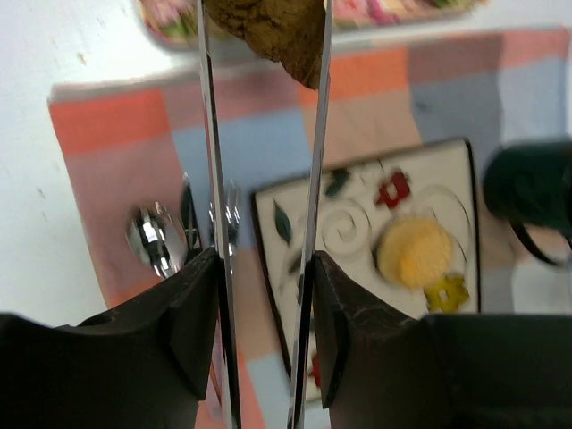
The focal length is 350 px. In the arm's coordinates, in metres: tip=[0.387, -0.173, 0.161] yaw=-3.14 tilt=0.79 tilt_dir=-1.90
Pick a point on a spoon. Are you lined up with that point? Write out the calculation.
Spoon: pixel (155, 237)
Where the gripper would land if lowered straight down: (220, 214)
Error right in the picture ≈ -0.049 m
Error up in the picture ≈ -0.014 m
Picture right, in the arm's axes = (cos(yaw), sin(yaw)) = (cos(-3.14), sin(-3.14)) = (-1.000, -0.002)
Picture up, in the arm's axes = (-sin(yaw), cos(yaw)) = (0.002, -1.000)
Move = error right × picture right + error up × picture up = -0.049 × (-1.000, -0.002) + (-0.014) × (0.002, -1.000) = (0.049, 0.014) m
New position = tip + move = (0.387, -0.173) + (0.049, 0.014) = (0.436, -0.159) m
Distance to move = √(0.049² + 0.014²) = 0.051 m
Lined up (within 0.02 m)? 0.051 ≥ 0.02, so no
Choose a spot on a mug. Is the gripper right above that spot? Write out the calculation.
Mug: pixel (527, 183)
Where the gripper would land if lowered straight down: (220, 214)
Error right in the picture ≈ 0.264 m
Error up in the picture ≈ 0.024 m
Picture right, in the arm's axes = (cos(yaw), sin(yaw)) = (cos(-3.14), sin(-3.14)) = (-1.000, -0.002)
Picture up, in the arm's axes = (-sin(yaw), cos(yaw)) = (0.002, -1.000)
Move = error right × picture right + error up × picture up = 0.264 × (-1.000, -0.002) + 0.024 × (0.002, -1.000) = (-0.264, -0.025) m
New position = tip + move = (0.387, -0.173) + (-0.264, -0.025) = (0.123, -0.198) m
Distance to move = √((-0.264)² + (-0.025)²) = 0.265 m
Lined up (within 0.02 m)? 0.265 ≥ 0.02, so no
